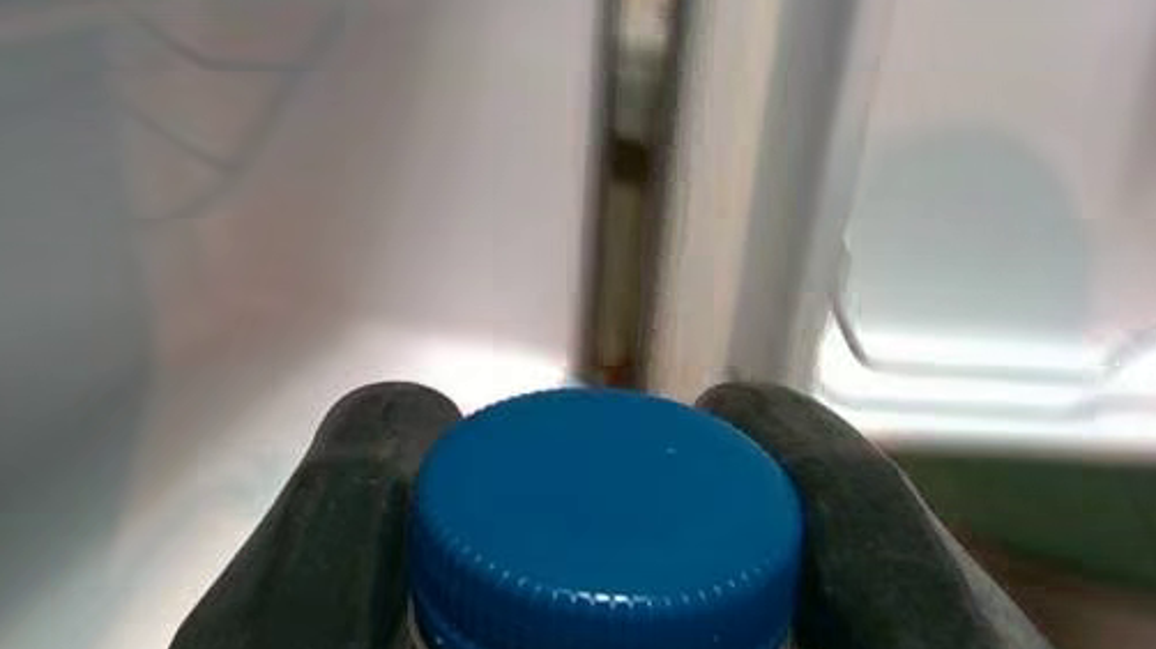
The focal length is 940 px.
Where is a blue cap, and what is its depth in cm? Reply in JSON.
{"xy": [609, 535], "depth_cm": 6.5}
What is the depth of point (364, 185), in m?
0.356
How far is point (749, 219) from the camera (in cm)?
32.1
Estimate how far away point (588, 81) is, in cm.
31.1
